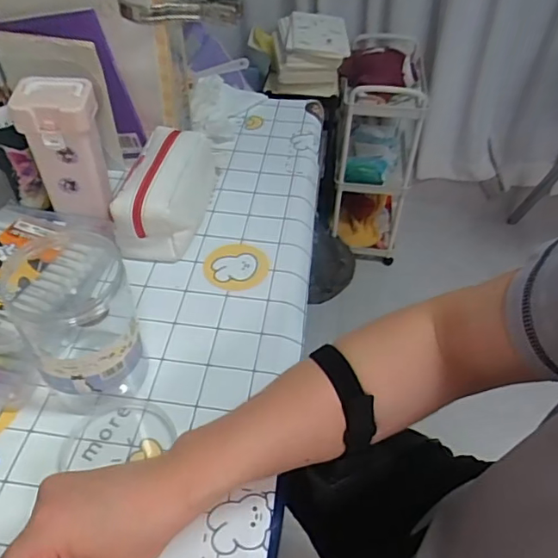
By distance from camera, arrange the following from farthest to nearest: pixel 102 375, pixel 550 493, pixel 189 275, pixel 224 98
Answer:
pixel 224 98, pixel 189 275, pixel 102 375, pixel 550 493

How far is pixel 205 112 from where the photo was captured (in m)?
0.91

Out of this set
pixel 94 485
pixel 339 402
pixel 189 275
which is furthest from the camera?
pixel 189 275

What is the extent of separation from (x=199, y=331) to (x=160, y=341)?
0.142 feet

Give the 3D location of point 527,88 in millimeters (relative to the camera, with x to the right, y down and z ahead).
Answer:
(854, -656, 1833)

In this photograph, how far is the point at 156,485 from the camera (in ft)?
1.20

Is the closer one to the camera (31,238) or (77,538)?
(77,538)

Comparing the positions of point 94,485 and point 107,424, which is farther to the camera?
point 107,424

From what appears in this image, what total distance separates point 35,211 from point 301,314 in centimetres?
37.0

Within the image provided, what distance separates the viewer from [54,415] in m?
0.52

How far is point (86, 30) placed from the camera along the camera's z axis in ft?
2.12

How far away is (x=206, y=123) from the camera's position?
2.917ft

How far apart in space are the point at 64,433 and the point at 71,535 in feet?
0.58

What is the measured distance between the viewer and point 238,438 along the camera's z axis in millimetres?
385

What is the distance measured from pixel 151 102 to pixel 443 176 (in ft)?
4.91

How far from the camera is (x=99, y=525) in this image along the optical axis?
13.70 inches

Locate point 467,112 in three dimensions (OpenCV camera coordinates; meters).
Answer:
(0.678, -0.601, 1.922)

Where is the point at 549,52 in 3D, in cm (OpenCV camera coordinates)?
(88.9, -74.5, 175.1)

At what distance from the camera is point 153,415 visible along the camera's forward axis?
52.0cm

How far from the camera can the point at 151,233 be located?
2.107ft

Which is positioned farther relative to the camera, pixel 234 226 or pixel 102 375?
pixel 234 226

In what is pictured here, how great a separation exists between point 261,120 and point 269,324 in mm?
458

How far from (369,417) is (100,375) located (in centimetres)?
24.0
